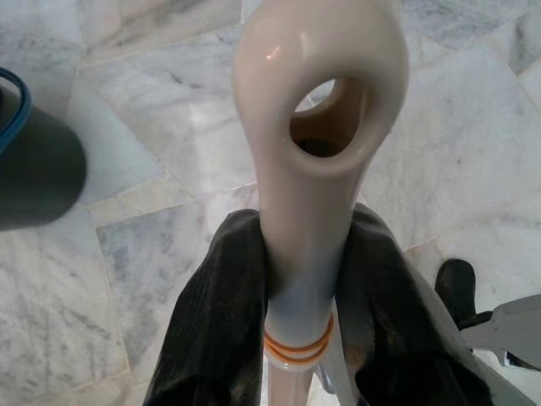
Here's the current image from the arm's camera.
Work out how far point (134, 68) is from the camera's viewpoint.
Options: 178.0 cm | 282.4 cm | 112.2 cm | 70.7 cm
70.7 cm

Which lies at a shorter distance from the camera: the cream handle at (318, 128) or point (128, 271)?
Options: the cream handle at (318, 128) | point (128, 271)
the cream handle at (318, 128)

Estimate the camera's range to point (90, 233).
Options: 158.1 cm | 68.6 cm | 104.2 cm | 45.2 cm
68.6 cm

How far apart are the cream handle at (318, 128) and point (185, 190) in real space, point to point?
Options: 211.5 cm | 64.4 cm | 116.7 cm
64.4 cm

